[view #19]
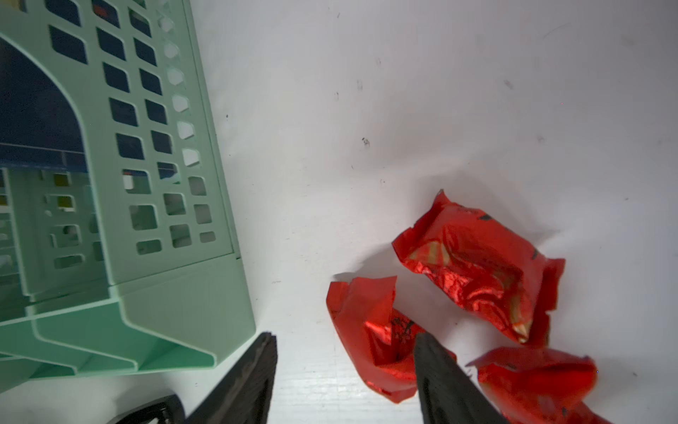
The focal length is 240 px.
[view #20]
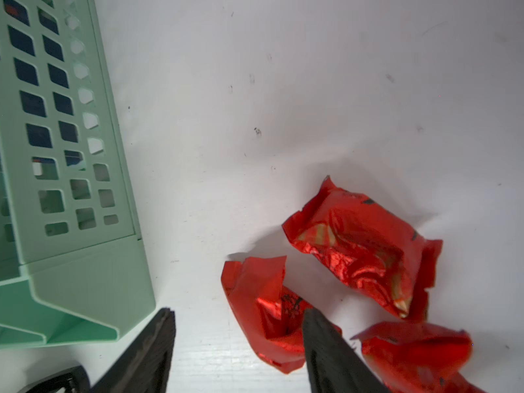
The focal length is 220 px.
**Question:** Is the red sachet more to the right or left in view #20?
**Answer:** right

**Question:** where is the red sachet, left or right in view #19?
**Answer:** right

